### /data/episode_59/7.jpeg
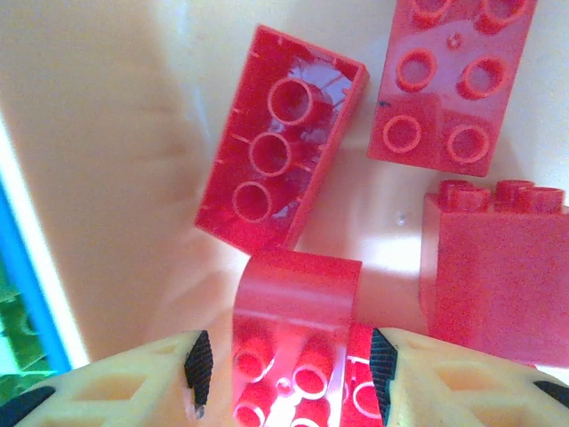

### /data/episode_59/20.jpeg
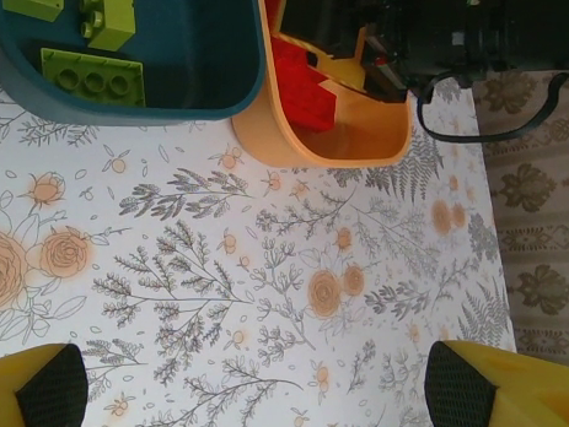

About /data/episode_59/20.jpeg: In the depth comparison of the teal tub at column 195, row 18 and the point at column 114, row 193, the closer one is the point at column 114, row 193.
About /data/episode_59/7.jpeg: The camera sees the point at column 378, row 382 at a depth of 9 centimetres.
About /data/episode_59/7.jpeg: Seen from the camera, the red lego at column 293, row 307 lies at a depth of 9 centimetres.
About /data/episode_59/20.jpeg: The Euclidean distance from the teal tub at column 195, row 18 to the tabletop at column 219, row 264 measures 18 centimetres.
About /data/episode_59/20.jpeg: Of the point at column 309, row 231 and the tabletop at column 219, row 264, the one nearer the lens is the tabletop at column 219, row 264.
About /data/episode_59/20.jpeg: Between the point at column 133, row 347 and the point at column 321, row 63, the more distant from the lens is the point at column 321, row 63.
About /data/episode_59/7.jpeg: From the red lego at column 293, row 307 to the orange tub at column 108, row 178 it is 6 centimetres.
